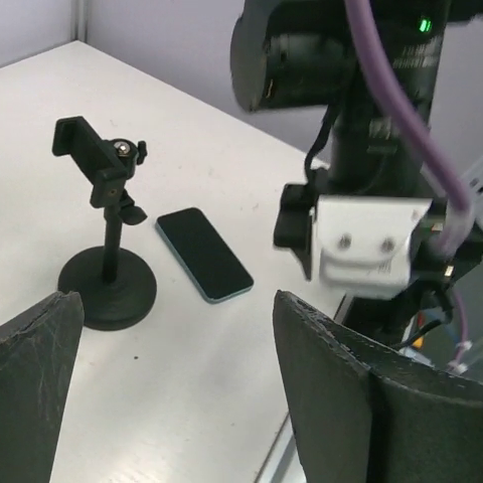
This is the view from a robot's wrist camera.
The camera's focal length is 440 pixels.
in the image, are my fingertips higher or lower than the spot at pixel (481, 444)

Higher

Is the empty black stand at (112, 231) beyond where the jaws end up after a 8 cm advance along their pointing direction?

Yes

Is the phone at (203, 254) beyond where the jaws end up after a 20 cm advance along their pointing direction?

Yes

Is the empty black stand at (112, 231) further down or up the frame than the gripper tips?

Up

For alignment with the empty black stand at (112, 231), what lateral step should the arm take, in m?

left: 0.065

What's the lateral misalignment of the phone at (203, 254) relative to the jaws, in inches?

right: 1.2

